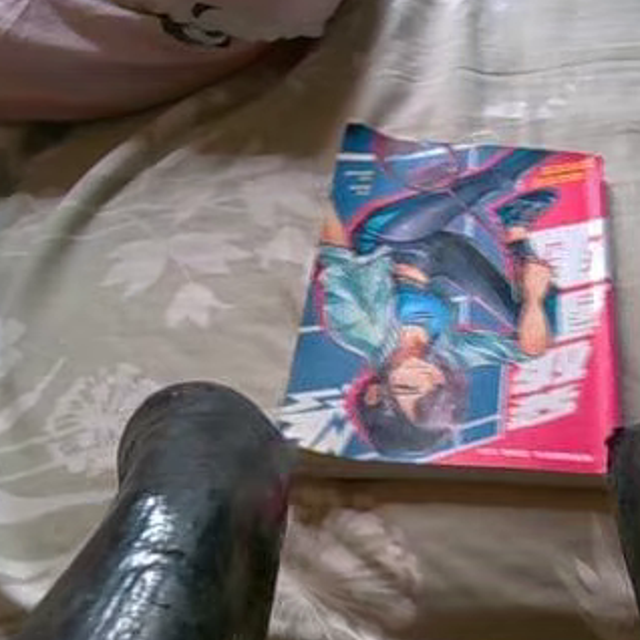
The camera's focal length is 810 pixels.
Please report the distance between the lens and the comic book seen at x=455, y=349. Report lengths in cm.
About 38.8 centimeters.
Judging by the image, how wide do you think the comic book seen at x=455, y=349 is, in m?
About 0.150 meters.
